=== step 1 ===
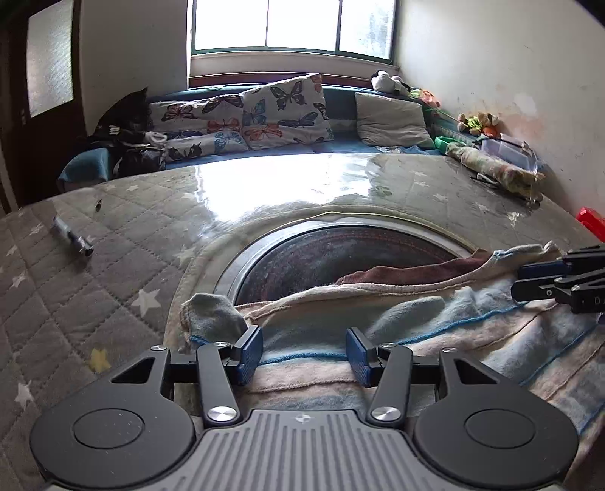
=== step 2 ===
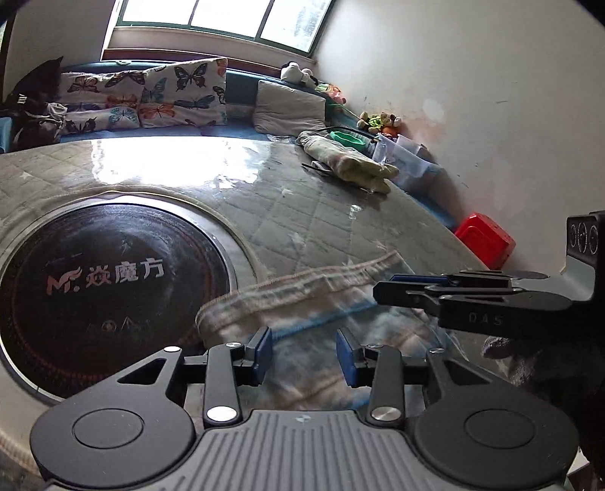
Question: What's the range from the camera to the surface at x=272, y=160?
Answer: 498 mm

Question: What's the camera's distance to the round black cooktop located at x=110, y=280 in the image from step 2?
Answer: 197 mm

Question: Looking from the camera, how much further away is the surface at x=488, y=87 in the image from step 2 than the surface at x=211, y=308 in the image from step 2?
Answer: 1115 mm

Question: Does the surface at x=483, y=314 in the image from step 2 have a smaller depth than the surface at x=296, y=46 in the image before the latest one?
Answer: Yes

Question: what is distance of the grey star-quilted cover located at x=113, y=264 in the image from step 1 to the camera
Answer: 216 mm

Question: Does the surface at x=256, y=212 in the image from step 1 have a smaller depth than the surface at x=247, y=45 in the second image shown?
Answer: Yes

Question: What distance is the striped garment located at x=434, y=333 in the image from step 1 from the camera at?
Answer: 168 mm

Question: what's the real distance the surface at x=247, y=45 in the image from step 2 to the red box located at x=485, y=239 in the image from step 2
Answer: 2577 mm

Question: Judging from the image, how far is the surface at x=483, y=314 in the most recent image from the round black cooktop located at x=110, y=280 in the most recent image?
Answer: 274 mm

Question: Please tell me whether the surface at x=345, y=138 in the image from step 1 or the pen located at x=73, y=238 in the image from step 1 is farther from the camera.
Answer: The surface at x=345, y=138 in the image from step 1

